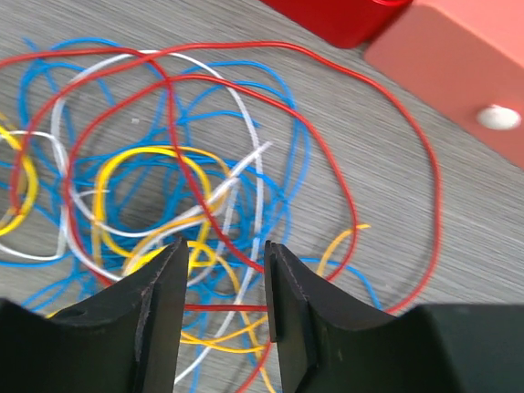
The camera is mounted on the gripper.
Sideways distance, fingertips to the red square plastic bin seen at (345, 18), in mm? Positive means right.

71

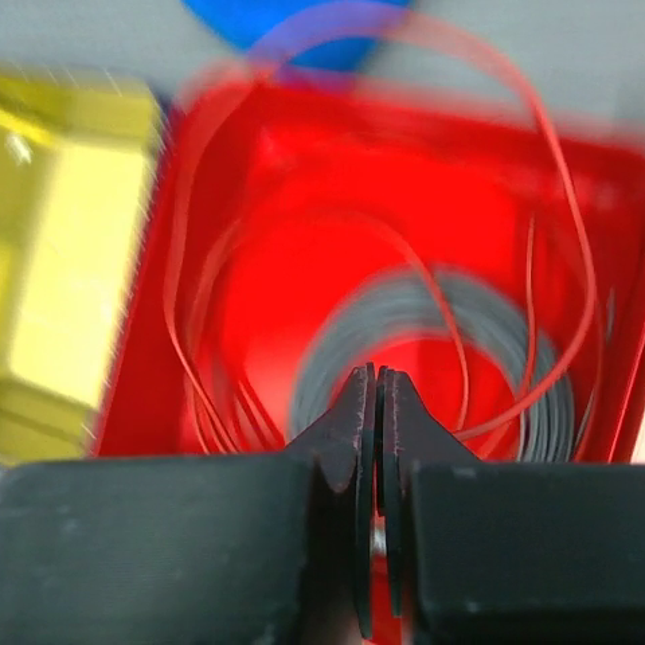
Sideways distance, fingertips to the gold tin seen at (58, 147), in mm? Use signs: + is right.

-182

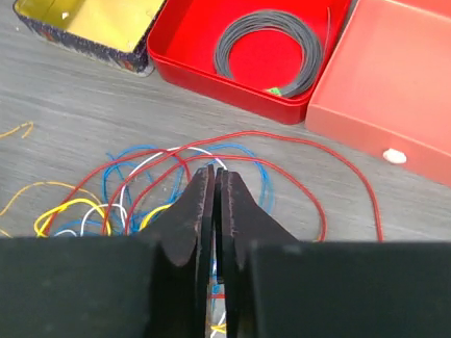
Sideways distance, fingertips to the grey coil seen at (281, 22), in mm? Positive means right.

66

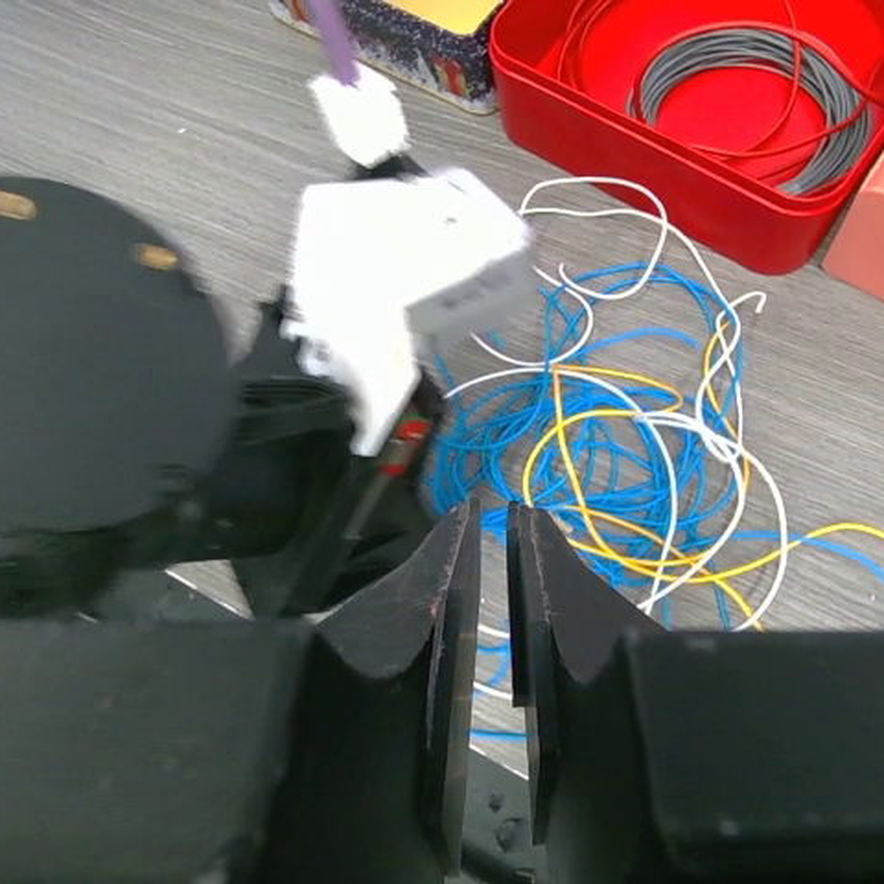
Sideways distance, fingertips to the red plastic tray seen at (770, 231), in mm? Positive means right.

118

